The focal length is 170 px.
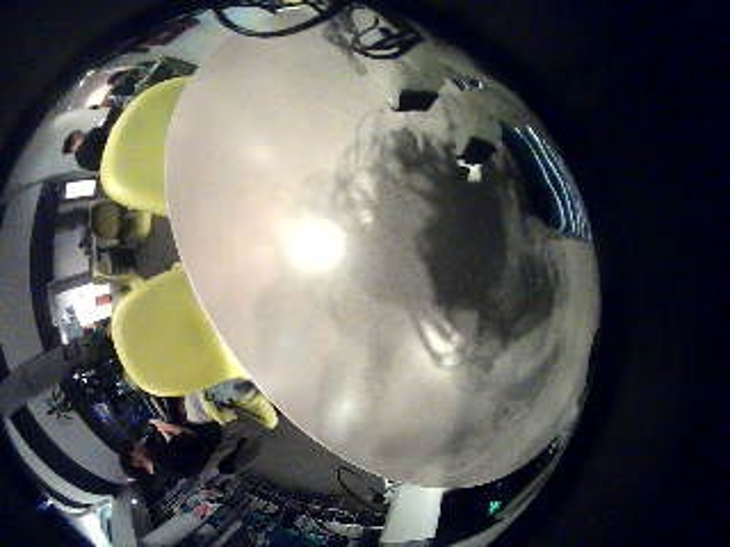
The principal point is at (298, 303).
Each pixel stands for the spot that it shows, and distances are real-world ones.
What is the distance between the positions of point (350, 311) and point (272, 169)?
3.71 inches

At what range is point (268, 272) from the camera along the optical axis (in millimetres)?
105

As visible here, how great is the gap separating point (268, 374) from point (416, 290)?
0.390 feet

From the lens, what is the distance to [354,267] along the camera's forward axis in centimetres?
8.1

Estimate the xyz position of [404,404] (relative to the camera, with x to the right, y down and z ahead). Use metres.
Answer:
(0.067, 0.063, 0.085)

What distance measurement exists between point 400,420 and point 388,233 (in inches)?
4.55

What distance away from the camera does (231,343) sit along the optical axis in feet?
0.47

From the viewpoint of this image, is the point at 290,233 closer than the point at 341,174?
No

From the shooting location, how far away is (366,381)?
3.68 inches

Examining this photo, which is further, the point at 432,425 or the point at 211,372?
the point at 211,372

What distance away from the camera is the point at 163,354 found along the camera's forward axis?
50.0cm

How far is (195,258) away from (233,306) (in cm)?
6.1

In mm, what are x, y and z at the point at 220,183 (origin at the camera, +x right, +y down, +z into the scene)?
(-57, -90, 104)

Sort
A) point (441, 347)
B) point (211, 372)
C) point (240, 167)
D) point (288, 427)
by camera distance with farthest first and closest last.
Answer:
point (288, 427), point (211, 372), point (240, 167), point (441, 347)

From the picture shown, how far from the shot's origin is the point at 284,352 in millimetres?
116

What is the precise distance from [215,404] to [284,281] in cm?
129.0

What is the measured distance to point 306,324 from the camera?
102 millimetres

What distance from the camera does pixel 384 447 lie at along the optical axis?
0.326 ft

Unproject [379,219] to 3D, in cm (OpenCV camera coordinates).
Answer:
(3.8, -3.8, 6.9)

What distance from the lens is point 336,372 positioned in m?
0.10

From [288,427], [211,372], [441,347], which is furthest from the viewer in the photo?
[288,427]

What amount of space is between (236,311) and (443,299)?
0.13 m

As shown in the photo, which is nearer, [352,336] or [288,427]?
[352,336]
